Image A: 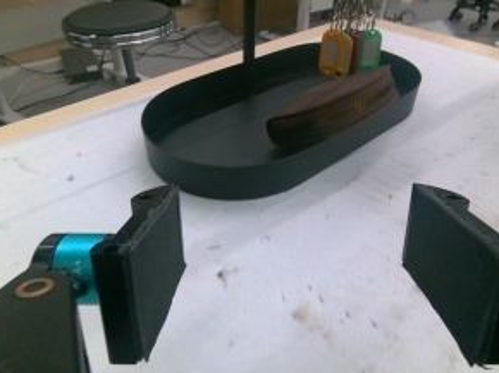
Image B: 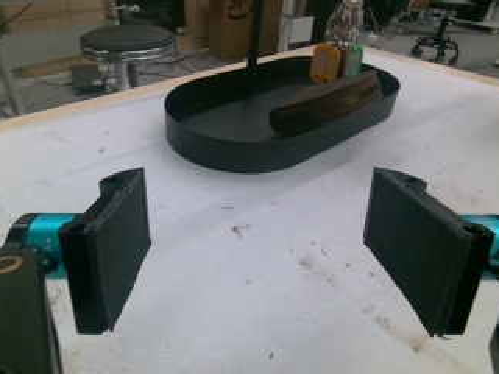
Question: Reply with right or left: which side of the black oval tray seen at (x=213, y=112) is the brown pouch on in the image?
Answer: right

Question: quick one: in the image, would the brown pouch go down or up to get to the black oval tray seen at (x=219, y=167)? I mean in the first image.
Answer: down

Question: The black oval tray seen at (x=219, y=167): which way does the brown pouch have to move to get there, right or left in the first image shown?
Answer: left

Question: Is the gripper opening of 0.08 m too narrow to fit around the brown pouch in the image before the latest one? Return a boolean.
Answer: False

